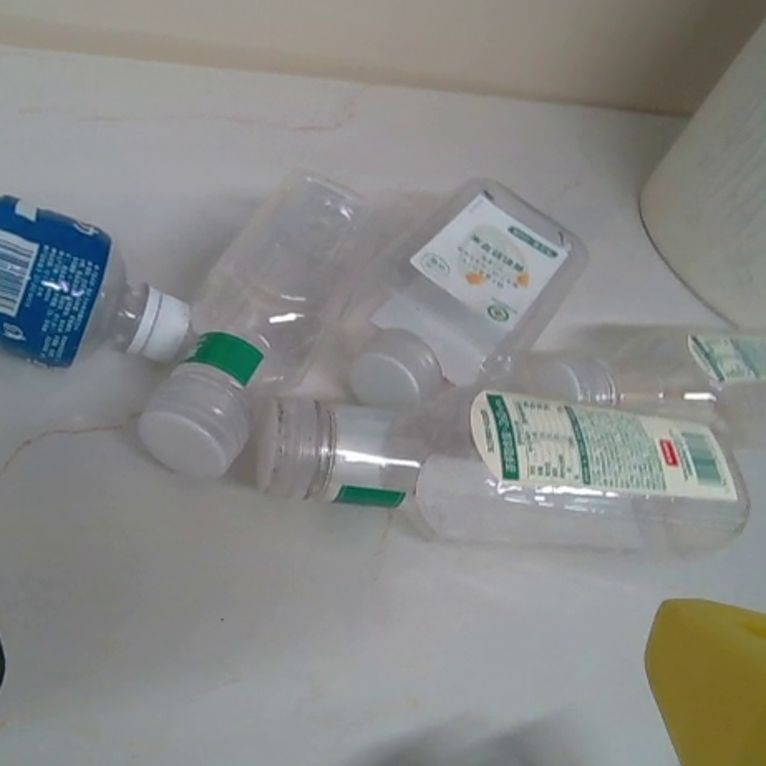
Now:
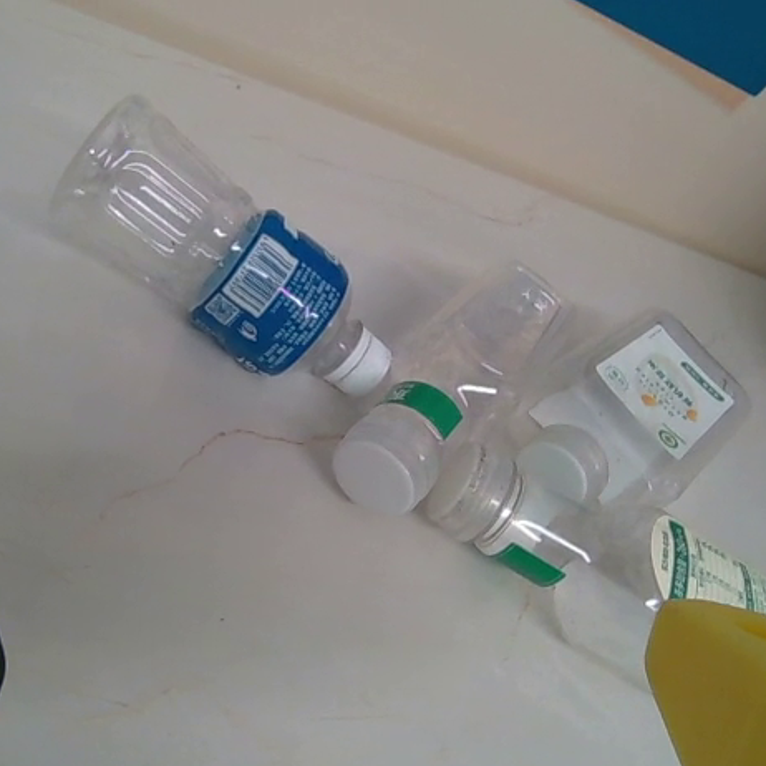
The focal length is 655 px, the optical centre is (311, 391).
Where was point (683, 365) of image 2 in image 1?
[511, 230]
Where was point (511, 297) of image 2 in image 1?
[302, 213]
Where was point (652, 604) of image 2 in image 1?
[488, 489]
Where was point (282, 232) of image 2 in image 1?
[13, 218]
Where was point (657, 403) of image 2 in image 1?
[484, 279]
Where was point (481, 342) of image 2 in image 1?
[272, 271]
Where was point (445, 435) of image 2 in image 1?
[244, 382]
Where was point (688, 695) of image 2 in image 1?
on the gripper
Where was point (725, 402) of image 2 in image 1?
[558, 256]
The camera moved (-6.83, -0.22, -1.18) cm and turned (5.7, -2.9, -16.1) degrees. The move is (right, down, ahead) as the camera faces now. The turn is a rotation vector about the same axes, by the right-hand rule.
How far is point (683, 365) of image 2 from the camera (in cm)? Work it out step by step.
Match in image 1: (511, 230)
Lens distortion: small
Corrected for the turn = (511, 230) rotated by (-5.7, 2.9, 16.1) degrees = (572, 361)
Shift in x = 572 − 683 = -111 px
Pixels from centre = 572 − 311 = 261 px
Depth = (focal length × move right − pixels from centre × move ahead) / shift = (655 × (-6.83) − 261 × (-1.18)) / (-111) = (-4473.65 − (-307.98)) / (-111) = -4165.67 / (-111) = 37.5 cm
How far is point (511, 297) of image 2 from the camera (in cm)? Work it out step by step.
Match in image 1: (302, 213)
Lens distortion: small
Corrected for the turn = (302, 213) rotated by (-5.7, 2.9, 16.1) degrees = (374, 289)
Shift in x = 374 − 511 = -137 px
Pixels from centre = 374 − 311 = 63 px
Depth = (focal length × move right − pixels from centre × move ahead) / shift = (655 × (-6.83) − 63 × (-1.18)) / (-137) = (-4473.65 − (-74.34)) / (-137) = -4399.31 / (-137) = 32.1 cm
